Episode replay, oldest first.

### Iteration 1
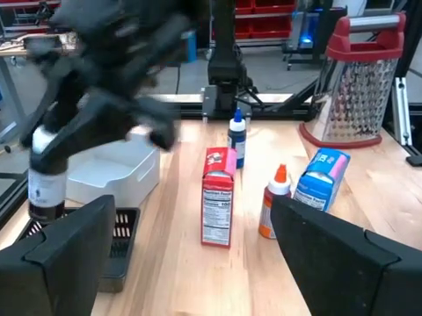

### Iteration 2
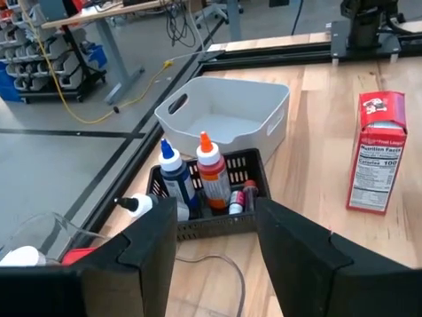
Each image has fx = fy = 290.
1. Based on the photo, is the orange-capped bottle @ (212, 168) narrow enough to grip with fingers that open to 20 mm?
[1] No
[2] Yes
1
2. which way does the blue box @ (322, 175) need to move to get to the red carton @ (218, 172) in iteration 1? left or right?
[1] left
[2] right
1
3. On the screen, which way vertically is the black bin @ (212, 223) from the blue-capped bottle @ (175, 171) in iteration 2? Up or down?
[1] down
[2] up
1
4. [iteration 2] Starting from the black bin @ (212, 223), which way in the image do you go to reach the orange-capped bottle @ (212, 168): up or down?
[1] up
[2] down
1
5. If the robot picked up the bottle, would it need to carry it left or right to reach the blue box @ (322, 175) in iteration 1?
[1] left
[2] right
2
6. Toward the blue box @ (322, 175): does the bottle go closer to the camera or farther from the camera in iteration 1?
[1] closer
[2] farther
1
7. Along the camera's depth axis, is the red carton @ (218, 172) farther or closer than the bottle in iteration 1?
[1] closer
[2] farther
1
